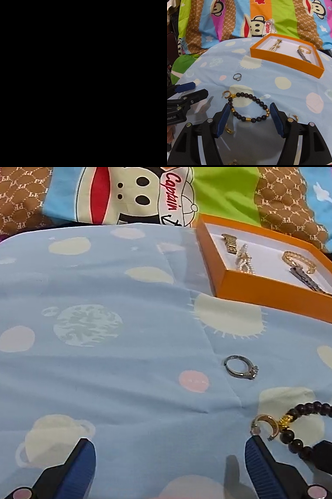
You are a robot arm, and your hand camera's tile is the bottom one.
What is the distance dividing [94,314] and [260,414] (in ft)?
0.464

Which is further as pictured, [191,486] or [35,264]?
[35,264]

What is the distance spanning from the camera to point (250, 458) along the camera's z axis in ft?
0.348

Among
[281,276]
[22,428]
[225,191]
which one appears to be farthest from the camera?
[225,191]

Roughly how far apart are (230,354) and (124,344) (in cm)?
7.7

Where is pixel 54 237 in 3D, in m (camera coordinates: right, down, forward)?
(-0.145, -0.129, 0.317)

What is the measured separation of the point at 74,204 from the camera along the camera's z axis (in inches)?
15.41

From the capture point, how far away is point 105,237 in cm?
32.4

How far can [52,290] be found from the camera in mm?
220

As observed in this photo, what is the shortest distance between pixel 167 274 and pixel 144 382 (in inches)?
5.41

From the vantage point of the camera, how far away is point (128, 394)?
0.153 meters

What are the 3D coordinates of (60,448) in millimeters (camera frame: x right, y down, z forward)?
(-54, 58, 120)

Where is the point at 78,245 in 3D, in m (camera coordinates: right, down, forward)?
(-0.104, -0.107, 0.298)

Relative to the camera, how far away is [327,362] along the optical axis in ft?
0.664

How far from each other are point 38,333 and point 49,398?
0.059m

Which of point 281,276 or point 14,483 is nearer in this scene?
point 14,483

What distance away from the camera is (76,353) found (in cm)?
17.1

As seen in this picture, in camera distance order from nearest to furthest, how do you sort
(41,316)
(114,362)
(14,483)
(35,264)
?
(14,483) → (114,362) → (41,316) → (35,264)

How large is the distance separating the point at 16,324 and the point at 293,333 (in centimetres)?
23.5

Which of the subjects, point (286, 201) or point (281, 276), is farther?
point (286, 201)

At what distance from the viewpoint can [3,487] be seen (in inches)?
3.82

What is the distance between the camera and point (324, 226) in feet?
1.500

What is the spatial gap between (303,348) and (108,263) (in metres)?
0.205
